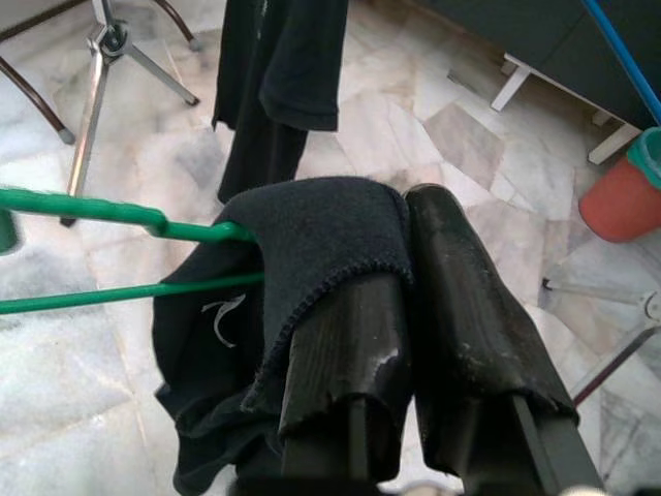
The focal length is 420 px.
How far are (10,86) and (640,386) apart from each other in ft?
5.625

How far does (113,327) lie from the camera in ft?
2.577

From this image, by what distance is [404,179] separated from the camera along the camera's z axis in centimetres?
117.3

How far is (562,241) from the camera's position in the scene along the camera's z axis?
1.226m

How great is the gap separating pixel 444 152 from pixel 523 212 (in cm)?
29.7

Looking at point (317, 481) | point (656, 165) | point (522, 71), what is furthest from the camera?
point (522, 71)

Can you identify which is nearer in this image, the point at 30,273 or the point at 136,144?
the point at 30,273

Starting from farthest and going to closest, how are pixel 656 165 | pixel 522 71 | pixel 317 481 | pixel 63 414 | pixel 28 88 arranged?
1. pixel 522 71
2. pixel 656 165
3. pixel 28 88
4. pixel 63 414
5. pixel 317 481

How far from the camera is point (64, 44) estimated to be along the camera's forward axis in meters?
1.071

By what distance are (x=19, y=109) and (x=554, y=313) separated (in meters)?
1.407

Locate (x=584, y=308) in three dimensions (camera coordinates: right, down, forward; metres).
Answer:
(0.687, 0.183, 1.120)

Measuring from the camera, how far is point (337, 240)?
2.53 inches

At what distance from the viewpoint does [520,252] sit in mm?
1156

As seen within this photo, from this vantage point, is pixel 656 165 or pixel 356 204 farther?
pixel 656 165

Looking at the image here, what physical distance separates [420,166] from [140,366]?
0.888 meters

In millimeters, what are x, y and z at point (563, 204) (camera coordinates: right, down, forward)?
(737, -119, 1310)

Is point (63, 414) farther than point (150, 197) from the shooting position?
No

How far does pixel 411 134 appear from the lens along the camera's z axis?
1274 millimetres

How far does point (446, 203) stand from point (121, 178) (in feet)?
3.273

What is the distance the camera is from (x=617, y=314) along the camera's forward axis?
114.1cm

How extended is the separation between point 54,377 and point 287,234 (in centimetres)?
84.6

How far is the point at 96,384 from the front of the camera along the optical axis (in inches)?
28.86

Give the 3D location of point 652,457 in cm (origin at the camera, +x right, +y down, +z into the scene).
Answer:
(74.2, 50.1, 95.4)
